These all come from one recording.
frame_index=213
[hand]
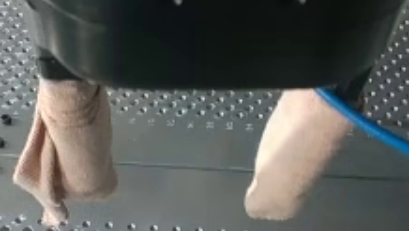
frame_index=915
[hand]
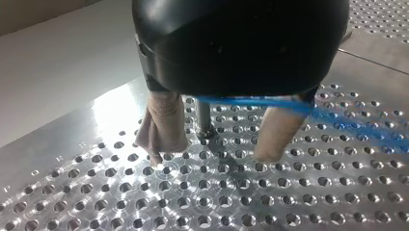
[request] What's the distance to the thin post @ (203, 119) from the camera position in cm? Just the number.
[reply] 24
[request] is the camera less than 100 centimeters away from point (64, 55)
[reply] no
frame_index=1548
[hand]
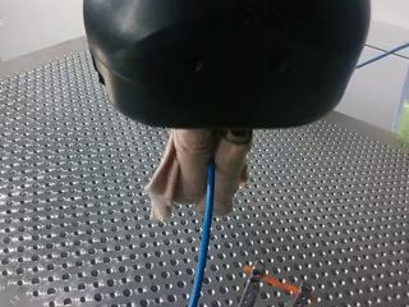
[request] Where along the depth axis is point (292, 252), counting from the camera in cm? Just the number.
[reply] 47
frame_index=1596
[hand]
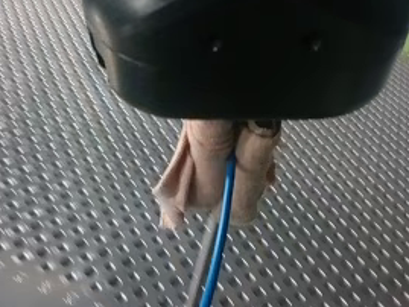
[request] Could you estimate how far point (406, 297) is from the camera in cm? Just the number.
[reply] 37
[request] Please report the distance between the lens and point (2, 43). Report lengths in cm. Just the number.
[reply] 58
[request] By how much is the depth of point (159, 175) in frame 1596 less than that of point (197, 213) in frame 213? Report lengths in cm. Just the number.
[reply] 8
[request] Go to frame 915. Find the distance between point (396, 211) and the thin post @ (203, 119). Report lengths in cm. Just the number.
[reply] 15
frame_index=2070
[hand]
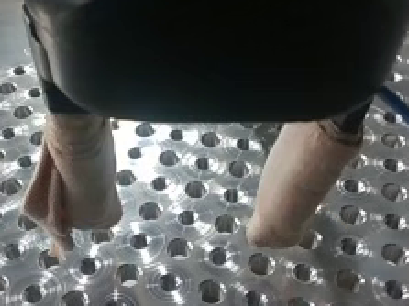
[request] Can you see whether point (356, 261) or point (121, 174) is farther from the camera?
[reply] point (121, 174)
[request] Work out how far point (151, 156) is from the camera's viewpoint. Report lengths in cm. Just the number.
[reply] 22
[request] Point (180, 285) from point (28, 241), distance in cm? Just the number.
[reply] 6
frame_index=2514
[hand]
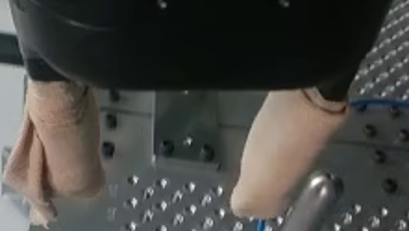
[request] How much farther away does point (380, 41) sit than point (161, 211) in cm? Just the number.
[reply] 23
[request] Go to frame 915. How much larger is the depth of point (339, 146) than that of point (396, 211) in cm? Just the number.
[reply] 4
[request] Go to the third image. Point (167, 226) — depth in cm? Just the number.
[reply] 46
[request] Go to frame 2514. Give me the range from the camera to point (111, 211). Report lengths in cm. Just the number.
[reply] 36
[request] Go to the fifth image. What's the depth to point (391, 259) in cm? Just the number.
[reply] 19
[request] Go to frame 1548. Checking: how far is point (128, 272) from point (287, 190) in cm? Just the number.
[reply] 27
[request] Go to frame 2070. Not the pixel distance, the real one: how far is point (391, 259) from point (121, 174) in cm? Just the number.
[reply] 10
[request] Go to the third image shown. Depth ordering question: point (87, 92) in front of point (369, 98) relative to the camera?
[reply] yes
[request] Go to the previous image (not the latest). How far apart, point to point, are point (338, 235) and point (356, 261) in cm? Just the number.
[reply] 1
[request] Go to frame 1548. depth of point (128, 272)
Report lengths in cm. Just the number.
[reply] 40
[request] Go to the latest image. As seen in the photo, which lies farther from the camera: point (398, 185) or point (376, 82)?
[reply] point (376, 82)
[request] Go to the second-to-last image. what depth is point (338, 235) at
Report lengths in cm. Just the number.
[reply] 20
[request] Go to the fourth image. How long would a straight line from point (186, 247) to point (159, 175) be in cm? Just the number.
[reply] 9
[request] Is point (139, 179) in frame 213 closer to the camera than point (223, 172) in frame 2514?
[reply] no
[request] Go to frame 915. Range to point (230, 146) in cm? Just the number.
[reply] 24
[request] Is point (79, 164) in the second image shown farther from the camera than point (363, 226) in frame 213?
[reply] no
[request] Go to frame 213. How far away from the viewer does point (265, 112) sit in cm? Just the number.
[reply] 60
